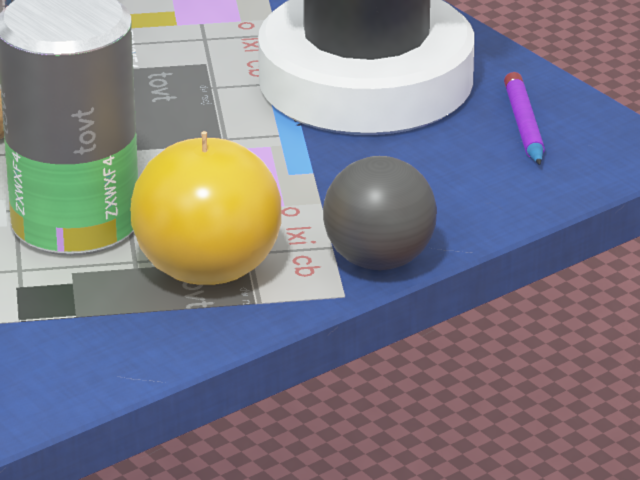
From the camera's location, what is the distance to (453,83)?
144.6cm

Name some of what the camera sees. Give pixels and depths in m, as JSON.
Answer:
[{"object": "ball", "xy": [379, 213], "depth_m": 1.292}, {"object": "can", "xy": [69, 123], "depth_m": 1.294}]

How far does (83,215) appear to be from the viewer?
4.343 feet

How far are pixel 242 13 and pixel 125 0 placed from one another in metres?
0.072

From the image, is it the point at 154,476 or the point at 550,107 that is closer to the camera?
the point at 550,107

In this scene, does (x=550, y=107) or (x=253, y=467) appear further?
(x=253, y=467)

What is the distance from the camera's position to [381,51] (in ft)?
4.723

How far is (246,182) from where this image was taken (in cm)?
128.4

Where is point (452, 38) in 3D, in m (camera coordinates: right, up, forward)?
(0.073, 0.111, 1.461)

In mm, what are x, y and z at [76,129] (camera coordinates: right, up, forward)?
(-119, 54, 1297)

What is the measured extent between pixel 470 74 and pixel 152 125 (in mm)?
178

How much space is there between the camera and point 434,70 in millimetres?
1434

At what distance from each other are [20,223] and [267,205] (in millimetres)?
135

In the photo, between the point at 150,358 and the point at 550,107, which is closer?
the point at 150,358

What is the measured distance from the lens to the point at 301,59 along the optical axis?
1.441m

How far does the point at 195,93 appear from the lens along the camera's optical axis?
1481 millimetres

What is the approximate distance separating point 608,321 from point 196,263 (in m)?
1.133

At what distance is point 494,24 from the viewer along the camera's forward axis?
2849mm
